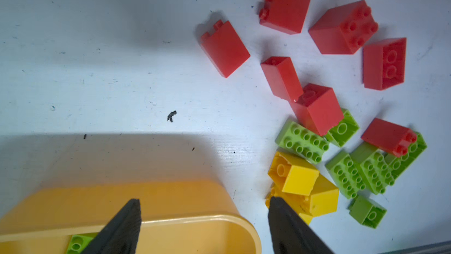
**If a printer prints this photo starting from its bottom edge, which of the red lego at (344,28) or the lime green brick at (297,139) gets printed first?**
the lime green brick

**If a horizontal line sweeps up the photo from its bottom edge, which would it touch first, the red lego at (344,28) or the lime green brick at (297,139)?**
the lime green brick

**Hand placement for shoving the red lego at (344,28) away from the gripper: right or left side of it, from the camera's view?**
left

